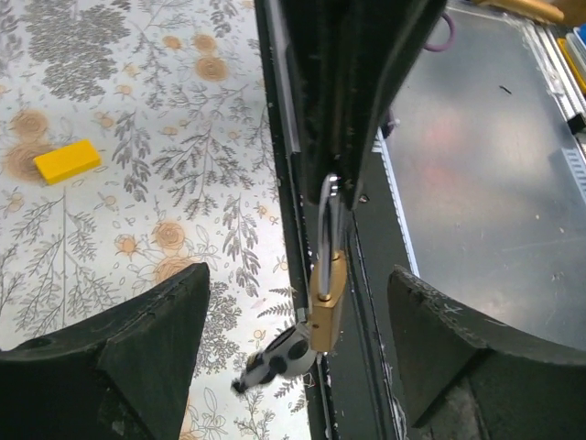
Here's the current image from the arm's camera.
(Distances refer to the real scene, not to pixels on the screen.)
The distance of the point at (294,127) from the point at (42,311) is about 31.7 cm.
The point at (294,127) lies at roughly 47.6 cm from the camera.
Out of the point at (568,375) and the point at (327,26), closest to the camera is the point at (568,375).
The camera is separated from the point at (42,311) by 32.1 cm.
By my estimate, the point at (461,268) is 46.5 cm from the camera.
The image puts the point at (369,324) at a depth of 39.9 cm.
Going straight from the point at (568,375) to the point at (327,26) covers 7.9 cm.
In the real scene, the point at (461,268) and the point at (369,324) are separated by 14.8 cm, point to point.
